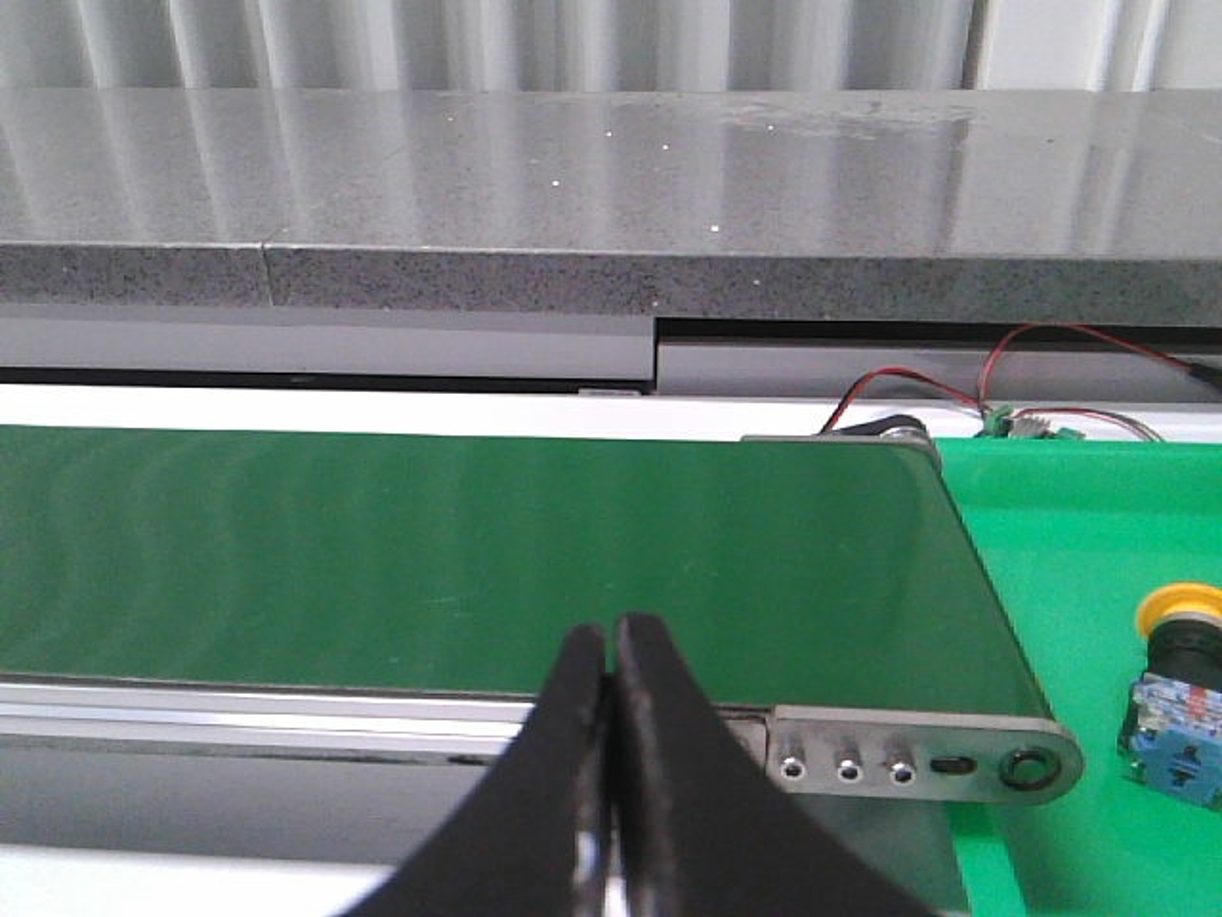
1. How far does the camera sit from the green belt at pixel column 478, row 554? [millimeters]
319 millimeters
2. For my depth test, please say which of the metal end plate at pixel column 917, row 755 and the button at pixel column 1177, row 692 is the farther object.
the button
